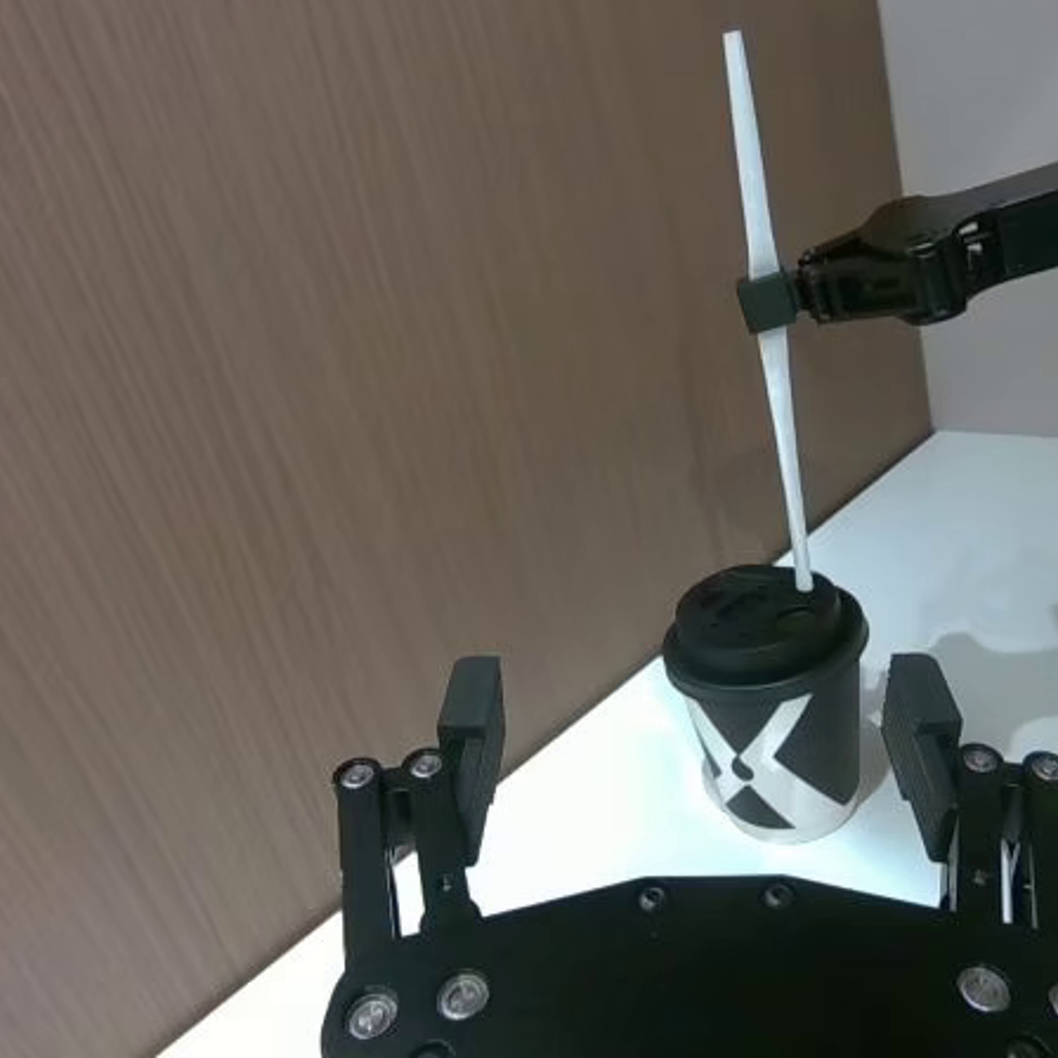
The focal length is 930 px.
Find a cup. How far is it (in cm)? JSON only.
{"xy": [761, 655], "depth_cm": 37.9}
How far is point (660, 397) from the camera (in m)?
0.580
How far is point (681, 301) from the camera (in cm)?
58.5
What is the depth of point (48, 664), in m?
0.344
